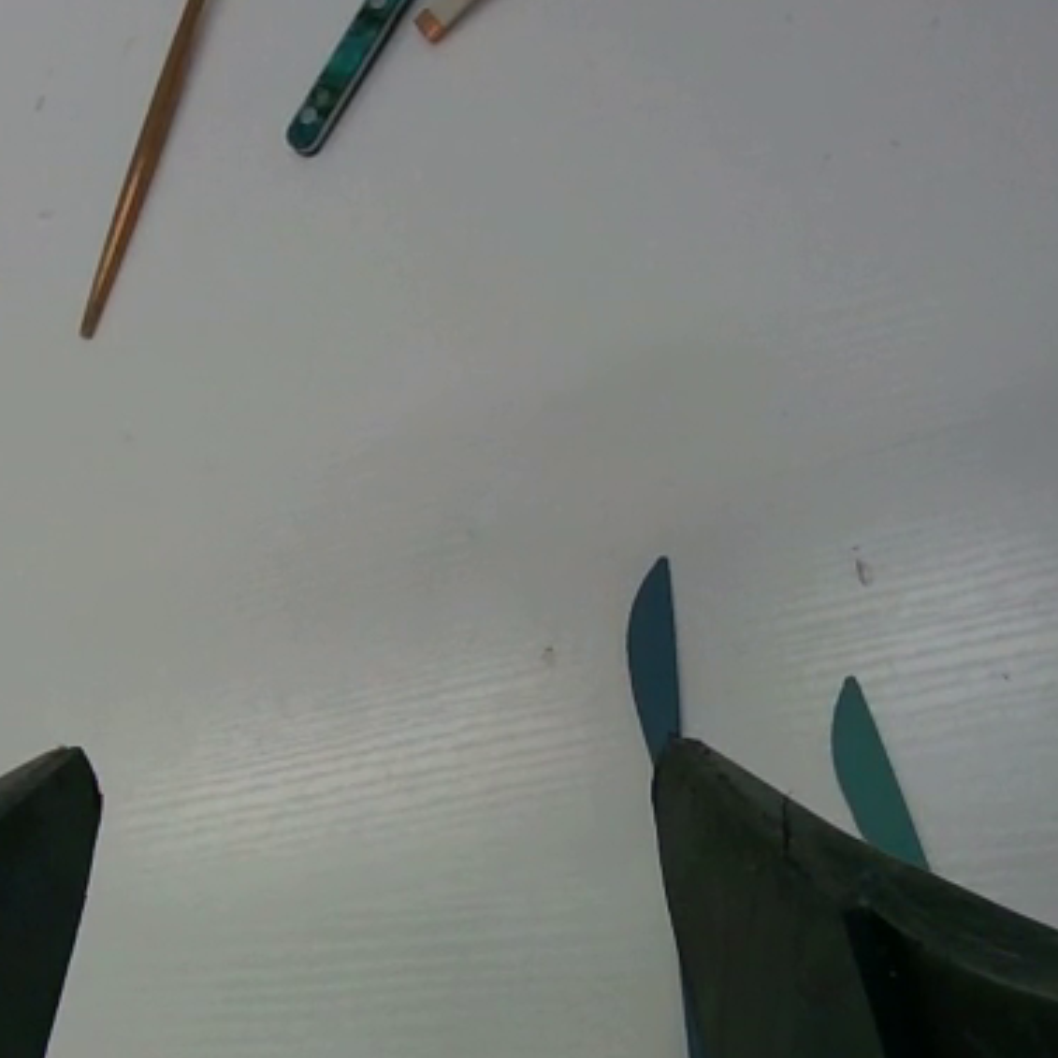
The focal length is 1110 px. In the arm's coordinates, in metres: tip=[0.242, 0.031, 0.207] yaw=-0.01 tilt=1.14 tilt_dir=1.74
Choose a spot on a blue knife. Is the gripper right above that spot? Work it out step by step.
Blue knife: pixel (652, 658)
Going straight down, the gripper lands at: (640, 824)
Error right in the image ≈ 0.008 m
Error up in the image ≈ 0.048 m
Image right, in the arm's axes = (cos(yaw), sin(yaw)) = (cos(-0.01), sin(-0.01)) = (1.000, -0.010)
Image up, in the arm's axes = (-sin(yaw), cos(yaw)) = (0.010, 1.000)
Move = error right × image right + error up × image up = 0.008 × (1.000, -0.010) + 0.048 × (0.010, 1.000) = (0.008, 0.048) m
Target = tip + move = (0.242, 0.031) + (0.008, 0.048) = (0.250, 0.079) m
Length of the move = √(0.008² + 0.048²) = 0.049 m
Lined up (within 0.02 m)? 0.049 ≥ 0.02, so no
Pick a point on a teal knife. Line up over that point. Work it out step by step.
Teal knife: pixel (874, 778)
Going straight down, the gripper lands at: (640, 824)
Error right in the image ≈ 0.065 m
Error up in the image ≈ 0.010 m
Image right, in the arm's axes = (cos(yaw), sin(yaw)) = (cos(-0.01), sin(-0.01)) = (1.000, -0.010)
Image up, in the arm's axes = (-sin(yaw), cos(yaw)) = (0.010, 1.000)
Move = error right × image right + error up × image up = 0.065 × (1.000, -0.010) + 0.010 × (0.010, 1.000) = (0.065, 0.009) m
Target = tip + move = (0.242, 0.031) + (0.065, 0.009) = (0.307, 0.040) m
Length of the move = √(0.065² + 0.009²) = 0.066 m
Lined up already (within 0.02 m)? 0.066 ≥ 0.02, so no
